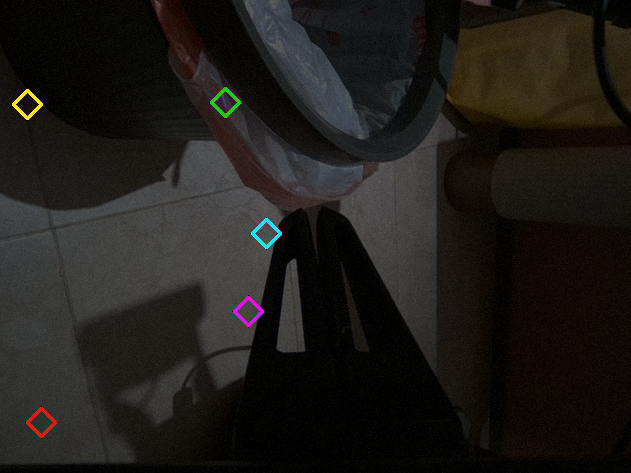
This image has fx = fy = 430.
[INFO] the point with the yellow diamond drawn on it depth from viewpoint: 345 mm
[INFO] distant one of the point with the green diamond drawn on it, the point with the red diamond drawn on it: The point with the red diamond drawn on it
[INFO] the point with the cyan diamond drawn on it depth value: 583 mm
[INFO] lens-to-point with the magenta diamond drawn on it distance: 569 mm
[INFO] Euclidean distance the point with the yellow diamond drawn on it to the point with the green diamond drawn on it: 277 mm
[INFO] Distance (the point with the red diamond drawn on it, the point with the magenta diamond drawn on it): 267 mm
